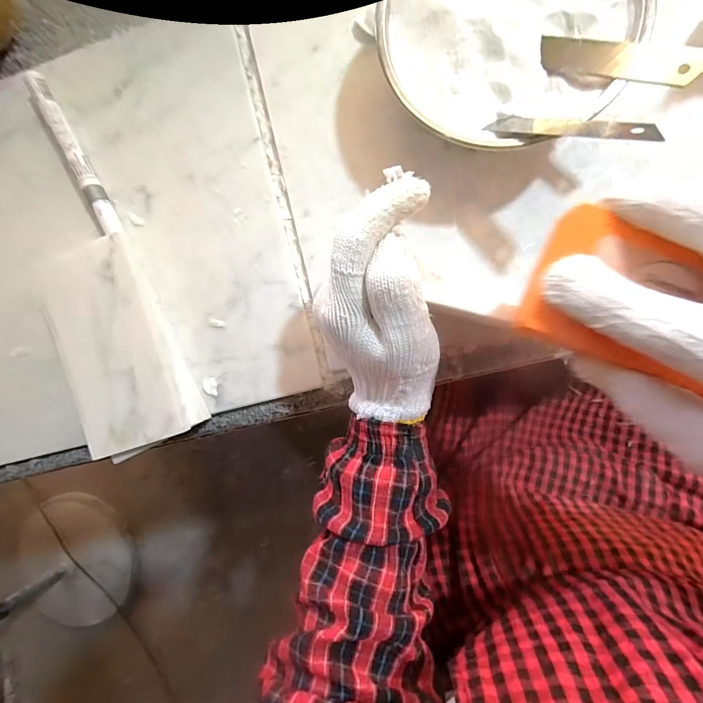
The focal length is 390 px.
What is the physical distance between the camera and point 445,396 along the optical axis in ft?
1.395

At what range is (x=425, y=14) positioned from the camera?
22.6cm

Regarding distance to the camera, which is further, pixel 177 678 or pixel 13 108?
pixel 177 678

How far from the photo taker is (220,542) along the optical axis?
111.2 cm

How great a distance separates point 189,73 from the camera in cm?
29.6

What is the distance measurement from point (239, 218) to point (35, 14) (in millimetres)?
253

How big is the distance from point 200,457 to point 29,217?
1.032 meters

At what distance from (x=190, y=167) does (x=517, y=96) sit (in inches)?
9.14

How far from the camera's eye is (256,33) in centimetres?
29.0

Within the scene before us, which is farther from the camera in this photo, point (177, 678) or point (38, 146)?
point (177, 678)

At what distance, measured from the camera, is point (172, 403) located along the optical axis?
27.0 centimetres

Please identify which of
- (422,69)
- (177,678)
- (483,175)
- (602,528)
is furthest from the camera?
(177,678)

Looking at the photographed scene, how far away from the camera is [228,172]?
0.963ft

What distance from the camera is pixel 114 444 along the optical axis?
0.272 meters

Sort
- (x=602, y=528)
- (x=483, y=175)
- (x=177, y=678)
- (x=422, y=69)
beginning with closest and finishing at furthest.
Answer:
1. (x=422, y=69)
2. (x=483, y=175)
3. (x=602, y=528)
4. (x=177, y=678)

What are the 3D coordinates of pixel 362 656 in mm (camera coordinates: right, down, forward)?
(6, 169, 214)

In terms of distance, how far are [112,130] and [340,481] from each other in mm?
318

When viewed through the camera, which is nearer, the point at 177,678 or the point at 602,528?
the point at 602,528

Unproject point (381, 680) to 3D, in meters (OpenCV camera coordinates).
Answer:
(0.017, 0.184, 0.216)

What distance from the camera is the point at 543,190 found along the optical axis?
0.267m

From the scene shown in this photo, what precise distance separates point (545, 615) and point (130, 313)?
1.049 feet

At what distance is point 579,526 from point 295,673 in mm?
237

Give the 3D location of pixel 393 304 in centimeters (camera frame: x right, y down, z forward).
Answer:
(2.1, -2.3, 19.1)
